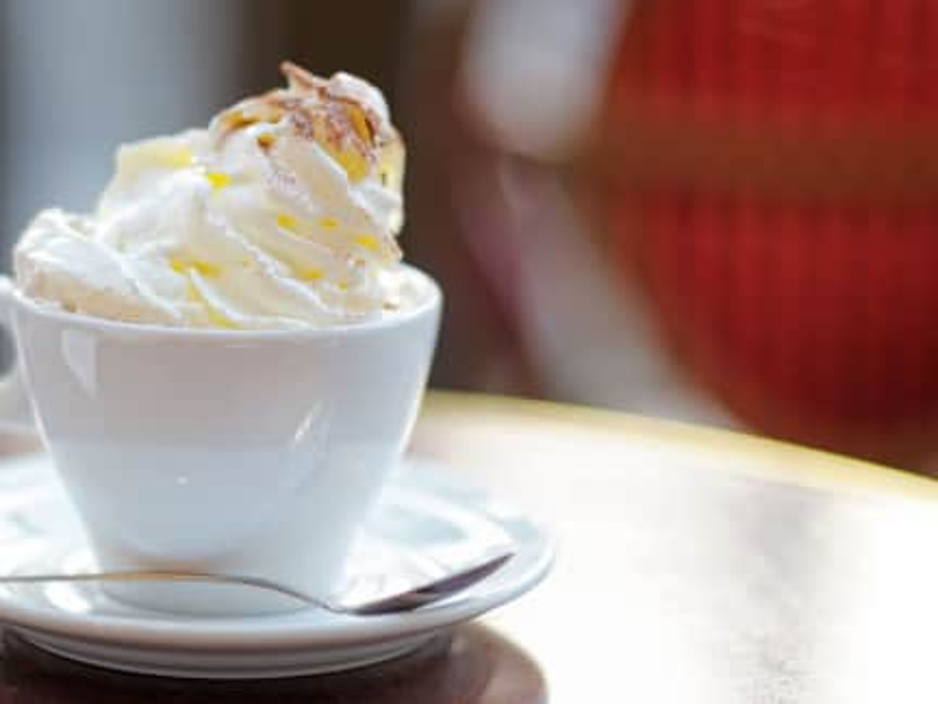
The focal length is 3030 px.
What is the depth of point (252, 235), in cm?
65.9
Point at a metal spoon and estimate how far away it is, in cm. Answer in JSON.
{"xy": [261, 583], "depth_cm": 63.8}
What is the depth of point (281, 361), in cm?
63.3
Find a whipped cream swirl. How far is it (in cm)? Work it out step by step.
Pixel: (242, 220)
Opposite edges: (20, 281), (402, 177)
Span in the image = sqrt((402 - 20)**2 + (281 - 177)**2) = 396 px
True span ~ 8.7 cm
Depth = focal length * true span / span in the image = 3030 * 8.7 / 396 = 66.6 cm
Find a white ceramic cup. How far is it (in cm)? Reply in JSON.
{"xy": [198, 431], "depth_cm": 63.6}
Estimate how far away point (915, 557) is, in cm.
71.1
